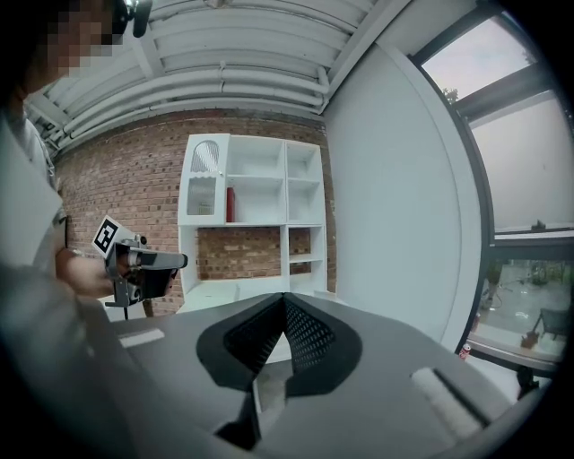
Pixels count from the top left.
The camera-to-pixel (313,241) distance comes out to 43.8 inches.
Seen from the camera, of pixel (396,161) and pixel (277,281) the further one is pixel (277,281).
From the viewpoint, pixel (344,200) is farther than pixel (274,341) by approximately 43.6 inches.
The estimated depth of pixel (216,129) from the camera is 42.3 inches.
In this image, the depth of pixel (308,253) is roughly 49.7 inches.
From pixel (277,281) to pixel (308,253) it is 15.4 inches.
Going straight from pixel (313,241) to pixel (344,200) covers 19.7 inches.
